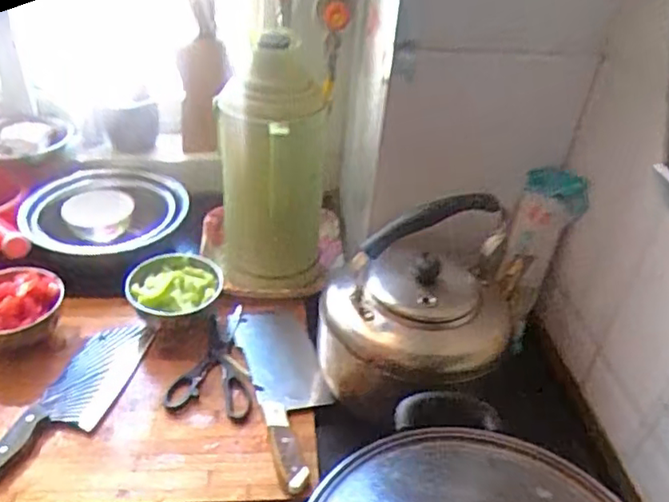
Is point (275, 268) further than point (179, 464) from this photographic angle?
Yes

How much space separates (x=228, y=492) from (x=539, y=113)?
0.791 meters

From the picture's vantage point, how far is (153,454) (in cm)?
72.3

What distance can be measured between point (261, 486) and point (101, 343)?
33.1 cm

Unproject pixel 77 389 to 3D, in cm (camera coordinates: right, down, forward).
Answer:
(-33.7, 18.2, 78.8)

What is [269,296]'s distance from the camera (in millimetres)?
998

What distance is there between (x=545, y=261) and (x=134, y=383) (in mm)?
616

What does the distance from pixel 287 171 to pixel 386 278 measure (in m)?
0.237

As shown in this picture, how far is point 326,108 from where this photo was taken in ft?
3.110

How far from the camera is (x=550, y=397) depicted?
0.849m

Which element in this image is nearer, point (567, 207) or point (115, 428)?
point (115, 428)

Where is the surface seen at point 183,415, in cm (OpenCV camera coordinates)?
(-19.4, 21.1, 77.5)

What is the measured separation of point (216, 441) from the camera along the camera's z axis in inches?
29.50

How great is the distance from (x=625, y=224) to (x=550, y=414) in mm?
285

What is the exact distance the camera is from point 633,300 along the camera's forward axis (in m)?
0.738

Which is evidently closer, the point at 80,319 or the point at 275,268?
the point at 80,319

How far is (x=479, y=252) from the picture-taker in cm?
82.0

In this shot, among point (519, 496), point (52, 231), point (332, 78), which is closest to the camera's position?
point (519, 496)

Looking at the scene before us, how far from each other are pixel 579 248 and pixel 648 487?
316 millimetres

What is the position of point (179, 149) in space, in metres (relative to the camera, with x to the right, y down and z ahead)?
(-0.305, -0.200, 1.194)

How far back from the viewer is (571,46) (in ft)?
2.826

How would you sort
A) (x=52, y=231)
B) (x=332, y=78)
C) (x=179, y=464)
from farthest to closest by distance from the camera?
(x=332, y=78) > (x=52, y=231) > (x=179, y=464)

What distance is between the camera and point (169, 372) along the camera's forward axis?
841mm
